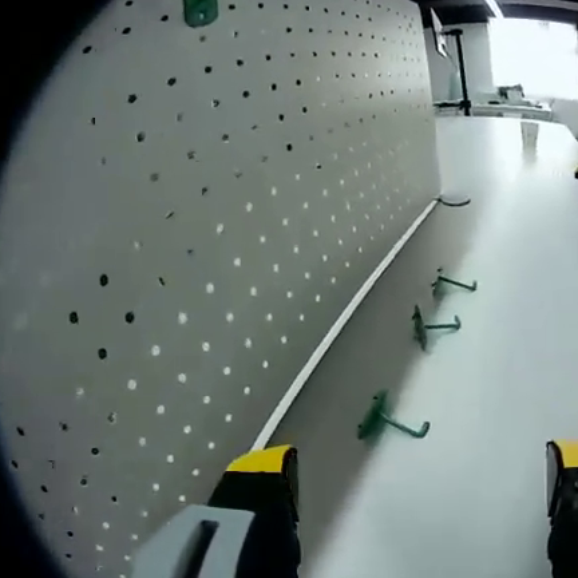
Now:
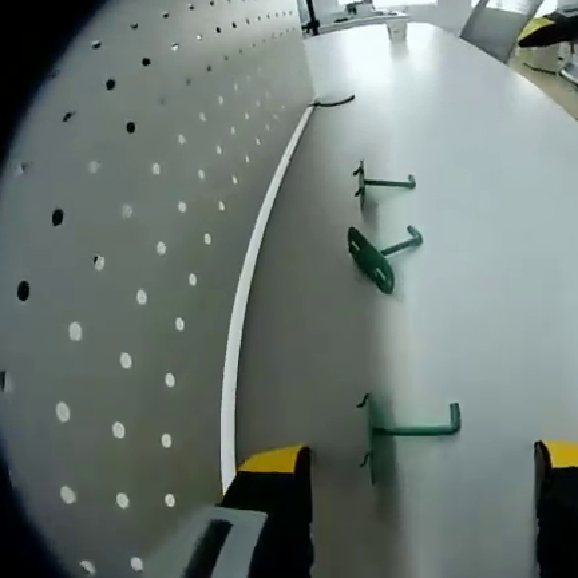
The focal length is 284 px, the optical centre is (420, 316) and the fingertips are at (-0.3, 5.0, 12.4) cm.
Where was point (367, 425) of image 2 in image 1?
[375, 410]
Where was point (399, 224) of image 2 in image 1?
[451, 313]
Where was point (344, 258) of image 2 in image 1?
[408, 323]
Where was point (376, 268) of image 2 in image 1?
[421, 333]
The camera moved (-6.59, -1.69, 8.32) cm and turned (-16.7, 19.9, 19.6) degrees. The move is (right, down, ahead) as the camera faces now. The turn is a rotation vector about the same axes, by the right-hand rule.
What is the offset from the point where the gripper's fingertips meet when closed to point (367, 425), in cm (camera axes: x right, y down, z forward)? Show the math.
In image 1: (375, 410)
Lens distortion: small
Without the rotation = (375, 410) rotated by (16.7, -19.9, -19.6) degrees = (295, 357)
Shift in x = 295 - 367 = -72 px
Pixels from centre = 295 - 420 = -125 px
Depth = (focal length * move right - pixels from centre * move ahead) / shift = (284 * (-6.59) - (-125) * 8.32) / (-72) = (-1871.56 - (-1040)) / (-72) = -831.56 / (-72) = 11.5 cm
Right of the camera ≈ -2.3 cm
Down from the camera ≈ 4.7 cm
From the fingertips = (right, down, depth) - fingertips = (-2.3, 4.7, 11.5) - (-0.3, 5.0, 12.4) = (-2.0, -0.3, -0.9) cm
Between the fingers? maybe
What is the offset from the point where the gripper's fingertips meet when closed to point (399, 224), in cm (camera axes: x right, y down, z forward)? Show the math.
In image 1: (451, 313)
Lens distortion: small
Without the rotation = (451, 313) rotated by (16.7, -19.9, -19.6) degrees = (333, 234)
Shift in x = 333 - 399 = -66 px
Pixels from centre = 333 - 420 = -87 px
Depth = (focal length * move right - pixels from centre * move ahead) / shift = (284 * (-6.59) - (-87) * 8.32) / (-66) = (-1871.56 - (-723.84)) / (-66) = -1147.72 / (-66) = 17.4 cm
Right of the camera ≈ -1.3 cm
Down from the camera ≈ -5.9 cm
From the fingertips = (right, down, depth) - fingertips = (-1.3, -5.9, 17.4) - (-0.3, 5.0, 12.4) = (-1.0, -10.9, 5.0) cm
Between the fingers? no
